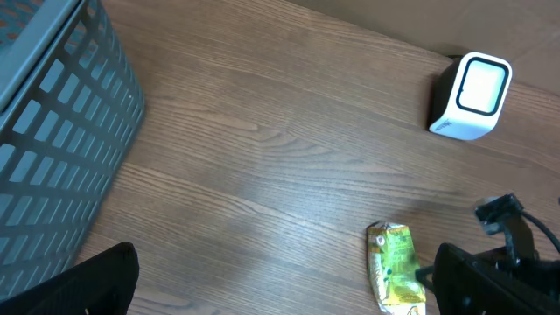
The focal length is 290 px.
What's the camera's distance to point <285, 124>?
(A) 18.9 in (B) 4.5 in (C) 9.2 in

(A)

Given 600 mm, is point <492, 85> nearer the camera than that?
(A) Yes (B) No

(A)

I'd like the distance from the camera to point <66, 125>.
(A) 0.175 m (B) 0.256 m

(B)

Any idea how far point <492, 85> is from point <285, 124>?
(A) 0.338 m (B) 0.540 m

(A)

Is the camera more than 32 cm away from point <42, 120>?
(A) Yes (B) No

(B)

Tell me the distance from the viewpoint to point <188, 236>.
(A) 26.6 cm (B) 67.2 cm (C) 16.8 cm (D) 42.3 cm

(D)

